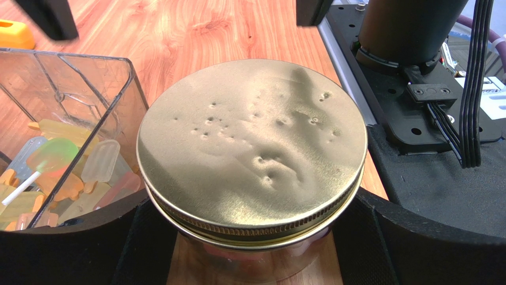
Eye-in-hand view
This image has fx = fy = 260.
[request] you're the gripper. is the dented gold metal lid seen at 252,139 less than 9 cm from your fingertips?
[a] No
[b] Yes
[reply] [b] Yes
